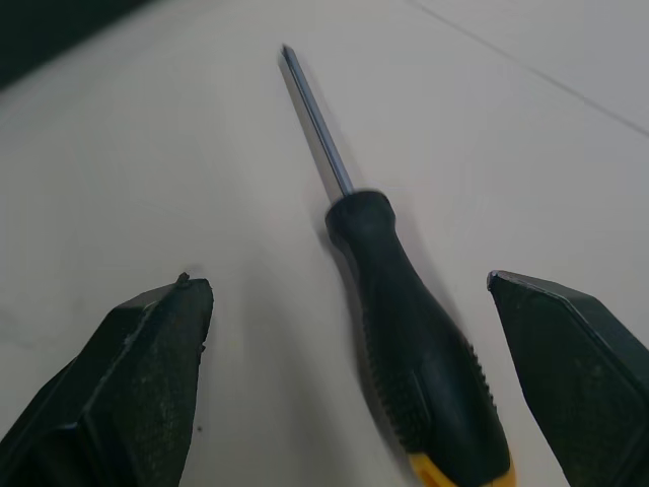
the point at (x=137, y=346) distance from viewpoint (cm):
6.2
the point at (x=220, y=330) depth value (cm):
11.2
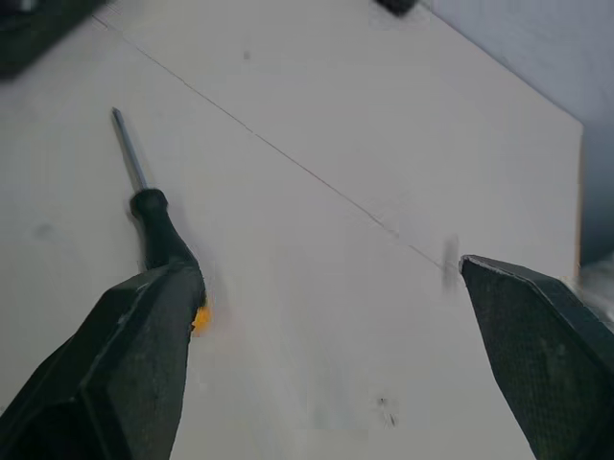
the point at (x=400, y=254) distance from viewpoint (cm):
28.7
the point at (x=231, y=129) depth value (cm):
28.7
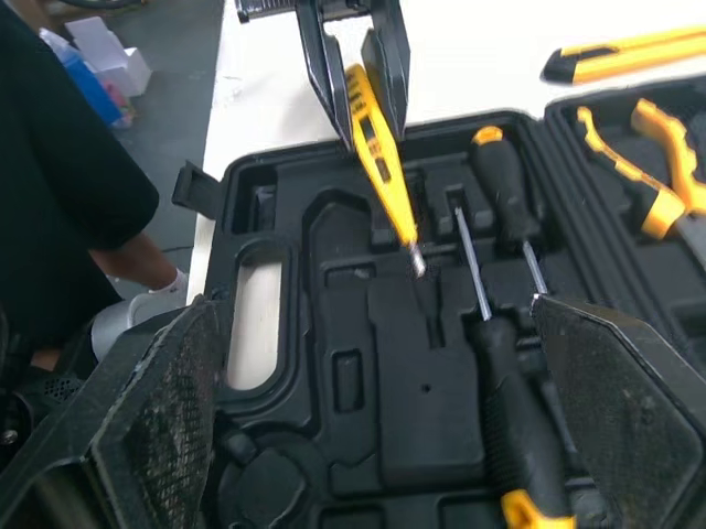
the point at (x=248, y=441) distance from viewpoint (cm):
18.4
the point at (x=627, y=293) depth value (cm):
18.3
